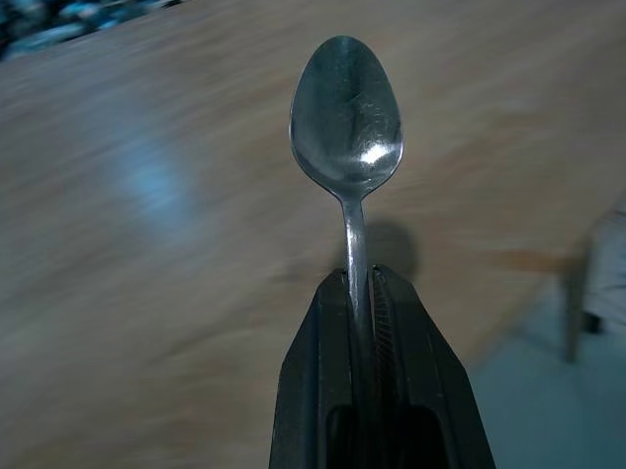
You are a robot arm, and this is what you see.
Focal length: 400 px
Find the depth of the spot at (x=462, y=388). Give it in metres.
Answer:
approximately 0.068 m
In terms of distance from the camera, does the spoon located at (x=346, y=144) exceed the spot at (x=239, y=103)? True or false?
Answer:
false
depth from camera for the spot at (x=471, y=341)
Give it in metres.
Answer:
approximately 0.136 m
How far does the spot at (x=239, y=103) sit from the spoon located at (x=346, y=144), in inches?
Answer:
approximately 7.8 in
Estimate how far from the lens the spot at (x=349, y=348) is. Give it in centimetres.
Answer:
approximately 7.6 cm
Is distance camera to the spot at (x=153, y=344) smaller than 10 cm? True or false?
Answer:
false
